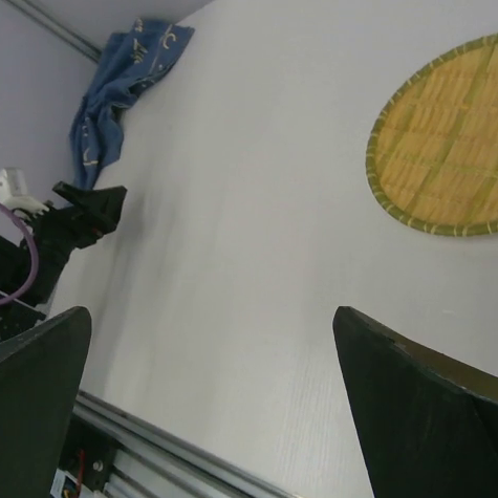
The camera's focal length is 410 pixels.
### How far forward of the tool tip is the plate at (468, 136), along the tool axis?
21.4 centimetres

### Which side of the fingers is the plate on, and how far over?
21.2 centimetres to the right

